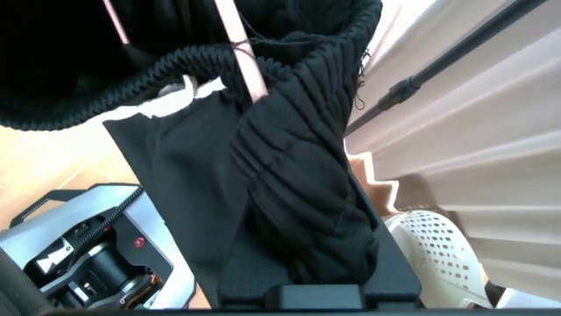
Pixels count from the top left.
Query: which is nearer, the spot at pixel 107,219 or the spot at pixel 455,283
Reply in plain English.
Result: I'd say the spot at pixel 107,219.
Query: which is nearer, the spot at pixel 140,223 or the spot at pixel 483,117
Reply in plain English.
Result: I'd say the spot at pixel 483,117.
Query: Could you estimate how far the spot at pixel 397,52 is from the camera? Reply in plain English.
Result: Depth: 83.5 centimetres.
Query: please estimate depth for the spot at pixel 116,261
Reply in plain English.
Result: Approximately 90.0 centimetres.
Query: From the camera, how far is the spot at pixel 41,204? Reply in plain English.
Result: That's 92.1 centimetres.
